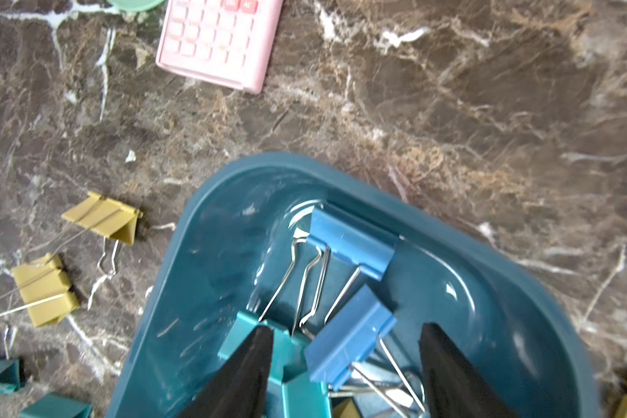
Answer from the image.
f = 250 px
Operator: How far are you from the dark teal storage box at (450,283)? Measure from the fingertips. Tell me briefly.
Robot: About 7.9 centimetres from the dark teal storage box.
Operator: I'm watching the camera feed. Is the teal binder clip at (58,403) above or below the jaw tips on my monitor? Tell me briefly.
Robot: The teal binder clip at (58,403) appears below the jaw tips in the picture.
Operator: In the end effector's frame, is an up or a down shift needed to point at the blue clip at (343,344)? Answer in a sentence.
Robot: In the gripper frame, pointing straight at the blue clip at (343,344) requires the gripper to move down.
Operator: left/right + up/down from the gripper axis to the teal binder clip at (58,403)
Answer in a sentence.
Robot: The sideways and vertical offset from the gripper's axis to the teal binder clip at (58,403) is 24.5 centimetres left and 15.3 centimetres down.
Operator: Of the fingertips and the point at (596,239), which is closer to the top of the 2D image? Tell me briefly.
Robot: The point at (596,239) is closer to the top edge than the fingertips.
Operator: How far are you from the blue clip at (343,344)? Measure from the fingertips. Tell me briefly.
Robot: About 4.8 centimetres from the blue clip at (343,344).
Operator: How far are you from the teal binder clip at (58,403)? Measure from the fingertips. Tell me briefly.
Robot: About 29.3 centimetres from the teal binder clip at (58,403).
